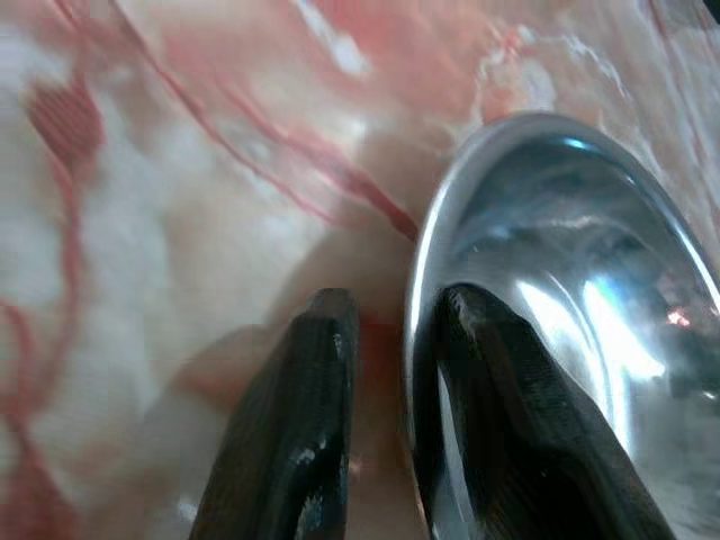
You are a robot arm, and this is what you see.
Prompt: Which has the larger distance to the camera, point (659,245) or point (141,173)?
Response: point (659,245)

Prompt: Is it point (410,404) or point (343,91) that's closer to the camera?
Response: point (410,404)

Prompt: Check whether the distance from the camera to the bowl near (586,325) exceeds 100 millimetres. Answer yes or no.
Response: yes

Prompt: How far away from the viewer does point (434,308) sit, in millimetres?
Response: 94

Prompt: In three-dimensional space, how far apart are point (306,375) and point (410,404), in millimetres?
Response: 28

